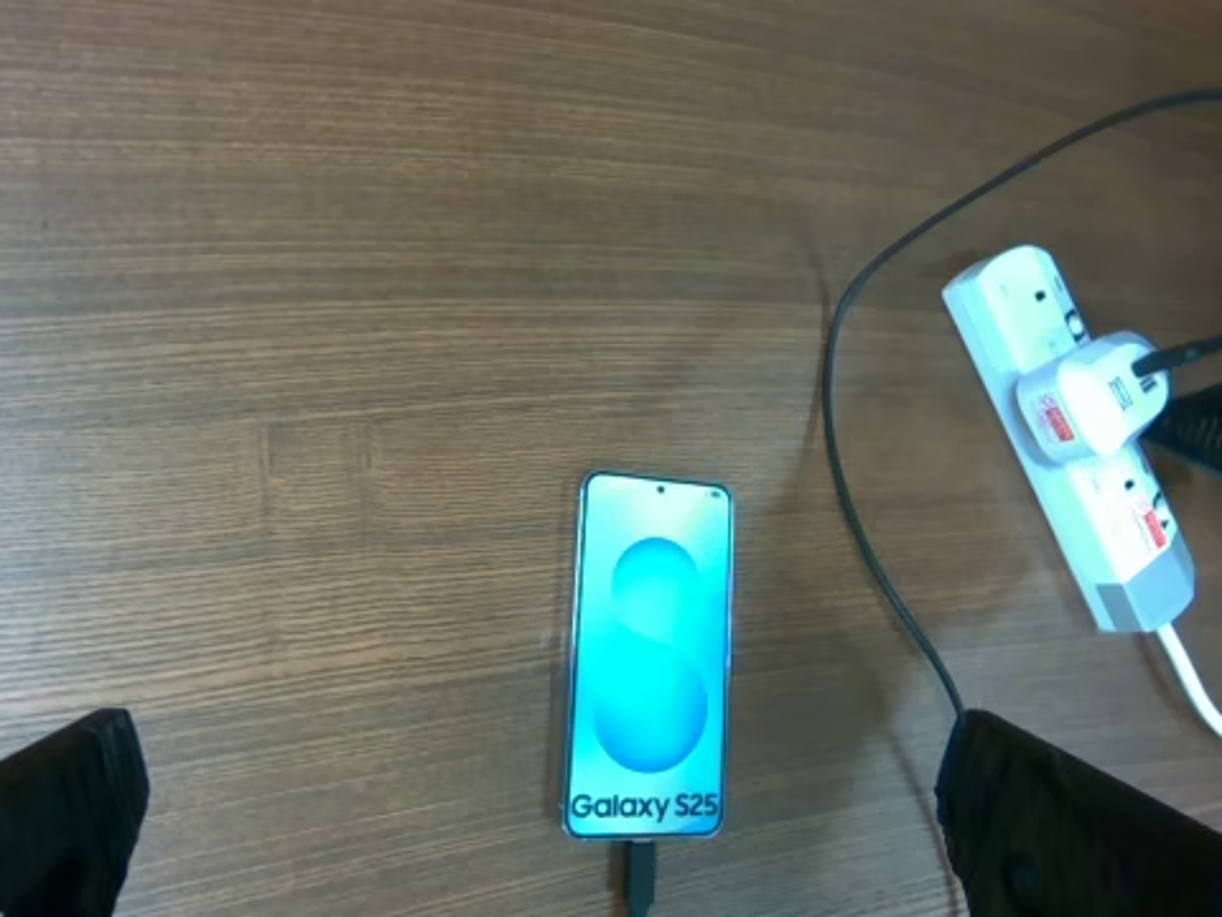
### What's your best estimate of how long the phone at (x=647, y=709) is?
I make the phone at (x=647, y=709) about 0.144 metres.

